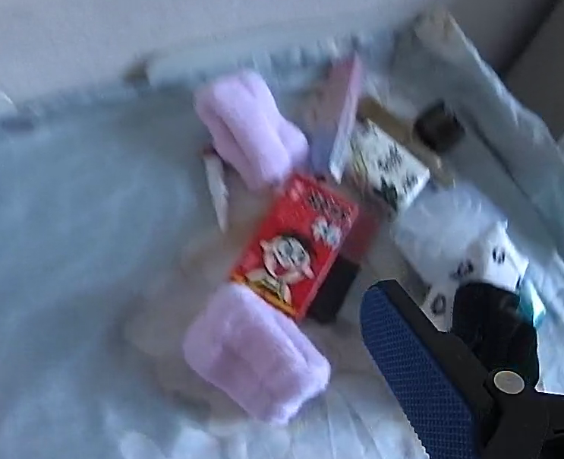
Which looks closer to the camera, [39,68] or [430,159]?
[39,68]

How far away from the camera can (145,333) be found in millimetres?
277

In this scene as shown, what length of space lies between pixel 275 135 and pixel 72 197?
0.154m

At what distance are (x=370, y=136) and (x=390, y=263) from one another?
0.098 meters

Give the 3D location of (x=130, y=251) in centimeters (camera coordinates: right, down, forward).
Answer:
(-10.1, 1.6, 30.1)

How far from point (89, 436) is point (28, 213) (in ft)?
0.532

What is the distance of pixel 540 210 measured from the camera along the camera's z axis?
0.372 meters

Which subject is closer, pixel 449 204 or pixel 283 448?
pixel 283 448

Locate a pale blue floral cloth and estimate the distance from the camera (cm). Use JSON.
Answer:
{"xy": [90, 292], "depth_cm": 28.0}

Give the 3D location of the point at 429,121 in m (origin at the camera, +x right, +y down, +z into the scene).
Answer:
(0.131, -0.088, 0.382)

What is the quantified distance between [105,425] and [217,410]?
0.067 metres

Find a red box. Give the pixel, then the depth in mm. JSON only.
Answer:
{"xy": [295, 254], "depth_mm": 305}

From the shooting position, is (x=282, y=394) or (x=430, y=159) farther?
(x=430, y=159)

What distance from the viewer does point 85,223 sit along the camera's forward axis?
0.302m

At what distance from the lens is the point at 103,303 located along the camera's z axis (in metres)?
0.279

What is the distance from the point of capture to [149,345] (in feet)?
0.900

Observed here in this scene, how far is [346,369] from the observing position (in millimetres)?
298

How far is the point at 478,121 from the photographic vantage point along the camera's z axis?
39.2cm

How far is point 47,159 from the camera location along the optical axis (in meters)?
0.314
